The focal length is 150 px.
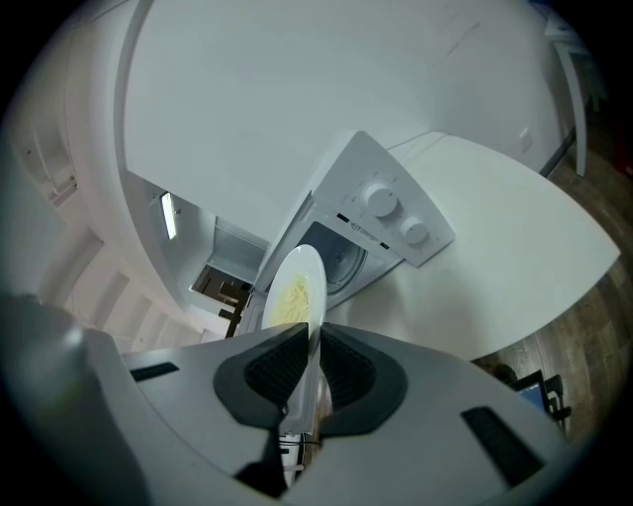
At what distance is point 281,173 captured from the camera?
0.552 m

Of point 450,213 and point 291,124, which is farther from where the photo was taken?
point 291,124

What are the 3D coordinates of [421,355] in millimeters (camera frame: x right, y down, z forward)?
(54, 52, 58)

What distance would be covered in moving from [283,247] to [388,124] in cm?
52.8

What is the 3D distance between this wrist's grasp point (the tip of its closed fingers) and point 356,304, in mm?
324

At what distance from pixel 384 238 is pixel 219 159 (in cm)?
69.4

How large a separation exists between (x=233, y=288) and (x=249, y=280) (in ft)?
9.754

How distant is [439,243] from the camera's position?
0.221 meters

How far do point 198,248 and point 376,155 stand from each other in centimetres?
483.1

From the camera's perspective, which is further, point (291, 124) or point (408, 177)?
point (291, 124)

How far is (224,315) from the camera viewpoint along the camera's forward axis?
2.576 meters

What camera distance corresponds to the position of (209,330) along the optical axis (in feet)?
14.413

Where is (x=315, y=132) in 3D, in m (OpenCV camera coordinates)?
(-0.004, -0.412, 0.434)

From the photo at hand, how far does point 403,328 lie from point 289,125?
0.662 metres

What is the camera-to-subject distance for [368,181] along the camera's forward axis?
0.161 meters

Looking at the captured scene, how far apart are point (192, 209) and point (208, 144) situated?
317.6 centimetres

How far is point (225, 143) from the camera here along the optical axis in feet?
1.506

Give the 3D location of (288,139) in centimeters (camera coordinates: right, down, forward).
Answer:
(-9.9, -40.3, 45.6)

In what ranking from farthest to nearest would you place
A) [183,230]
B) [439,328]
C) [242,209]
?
[183,230]
[242,209]
[439,328]

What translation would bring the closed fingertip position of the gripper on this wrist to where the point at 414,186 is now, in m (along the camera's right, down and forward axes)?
(0.132, -0.137, 0.054)

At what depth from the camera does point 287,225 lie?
0.846 feet

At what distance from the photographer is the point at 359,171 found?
0.154 meters

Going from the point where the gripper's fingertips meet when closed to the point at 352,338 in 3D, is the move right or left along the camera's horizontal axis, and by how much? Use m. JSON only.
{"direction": "right", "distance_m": 0.029}

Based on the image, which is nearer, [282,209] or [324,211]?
[324,211]

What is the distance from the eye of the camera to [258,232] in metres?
0.802

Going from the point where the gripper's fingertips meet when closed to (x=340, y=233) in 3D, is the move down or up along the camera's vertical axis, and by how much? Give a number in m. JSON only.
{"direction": "up", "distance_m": 0.086}

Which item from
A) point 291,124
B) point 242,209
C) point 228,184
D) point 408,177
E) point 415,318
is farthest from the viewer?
point 242,209
